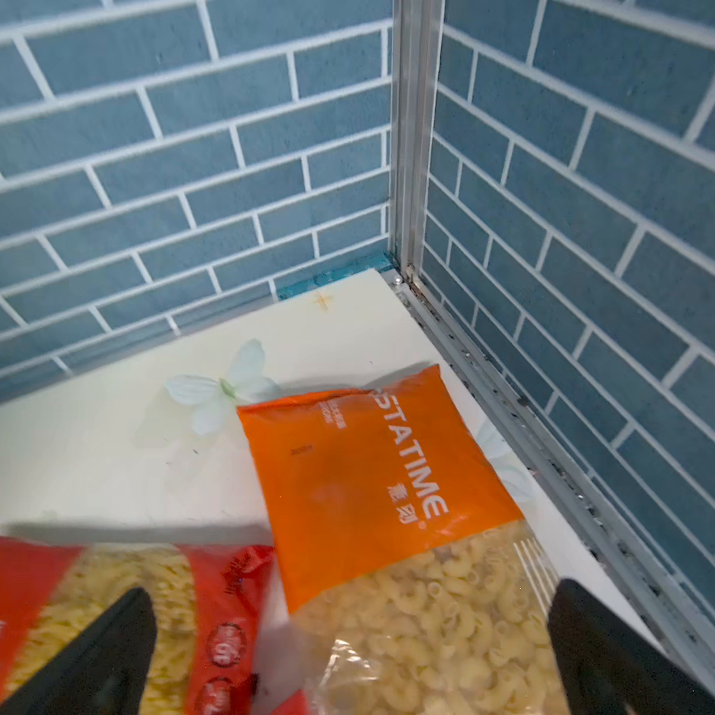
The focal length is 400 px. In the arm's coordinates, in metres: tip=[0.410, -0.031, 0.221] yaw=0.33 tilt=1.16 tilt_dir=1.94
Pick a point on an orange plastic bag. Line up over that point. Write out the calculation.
Orange plastic bag: at (420, 582)
Spot straight below the gripper: (368, 678)
Error right in the picture: about 0.034 m
Error up in the picture: about 0.044 m
Picture right, in the arm's axes = (cos(yaw), sin(yaw)) = (cos(0.33), sin(0.33)) = (0.946, 0.324)
Picture up, in the arm's axes = (-sin(yaw), cos(yaw)) = (-0.324, 0.946)
Move = error right * picture right + error up * picture up = 0.034 * (0.946, 0.324) + 0.044 * (-0.324, 0.946) = (0.018, 0.053) m
Target = tip + move = (0.410, -0.031) + (0.018, 0.053) = (0.428, 0.022) m
Distance to move = sqrt(0.018^2 + 0.053^2) = 0.056 m
Lined up to begin with (within 0.02 m)? 0.056 >= 0.02, so no
